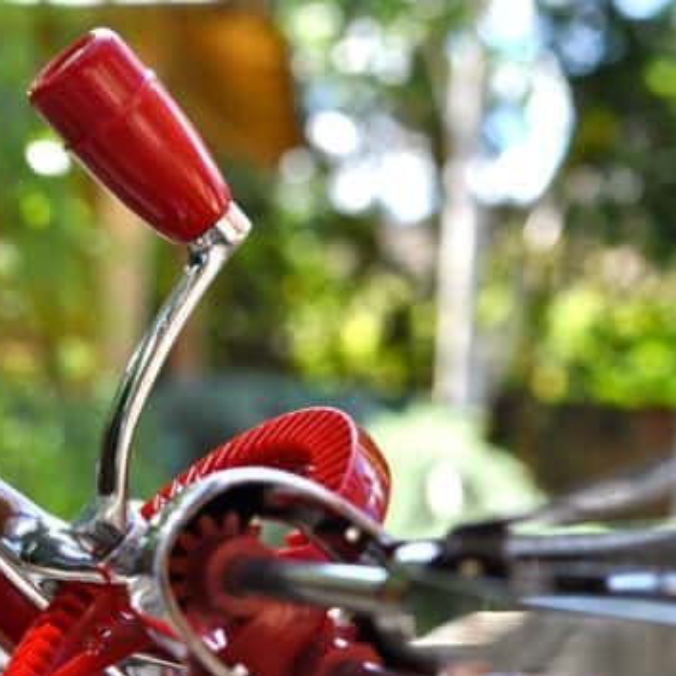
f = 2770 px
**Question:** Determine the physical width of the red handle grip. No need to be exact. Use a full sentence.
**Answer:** The estimated width of the red handle grip is 2 cm.

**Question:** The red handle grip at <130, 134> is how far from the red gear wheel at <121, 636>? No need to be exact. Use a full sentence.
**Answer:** As the crow flies, the red gear wheel at <121, 636> to the red handle grip at <130, 134> is 9 cm.

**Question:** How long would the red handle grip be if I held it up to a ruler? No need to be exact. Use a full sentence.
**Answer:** Tip to tip, the red handle grip measures about 4 cm.

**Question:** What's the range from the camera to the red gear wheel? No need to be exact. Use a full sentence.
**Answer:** The red gear wheel is at a depth of 47 cm.

